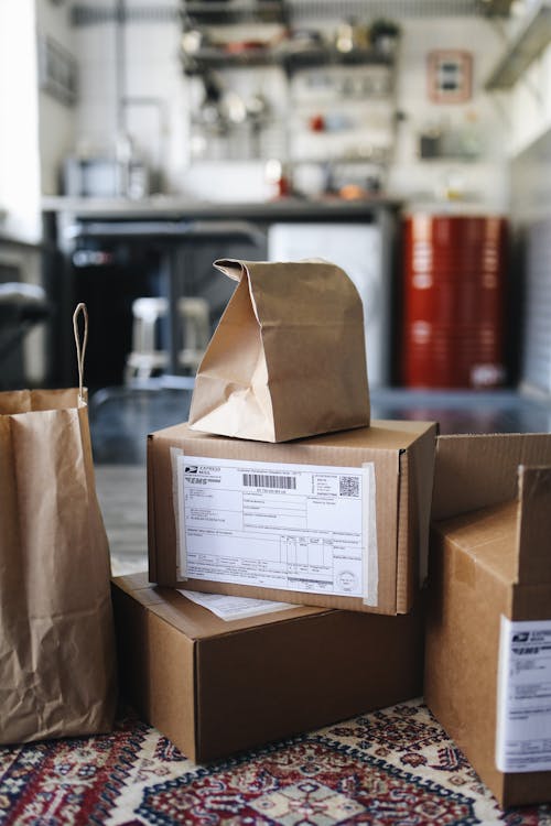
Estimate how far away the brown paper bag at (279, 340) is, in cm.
118.5
